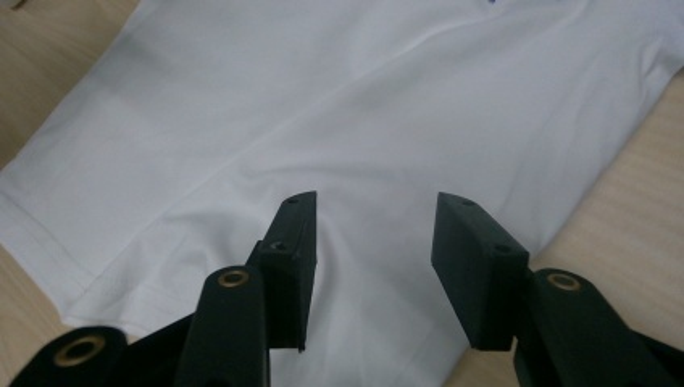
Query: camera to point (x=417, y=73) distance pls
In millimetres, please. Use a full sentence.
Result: Seen from the camera, point (x=417, y=73) lies at a depth of 190 millimeters.
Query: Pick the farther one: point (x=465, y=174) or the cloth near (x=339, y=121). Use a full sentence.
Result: Of the pair point (x=465, y=174) and the cloth near (x=339, y=121), the one farther out is the cloth near (x=339, y=121).
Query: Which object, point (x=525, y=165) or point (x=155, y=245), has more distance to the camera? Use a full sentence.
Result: Of point (x=525, y=165) and point (x=155, y=245), the more distant from the viewpoint is point (x=155, y=245).
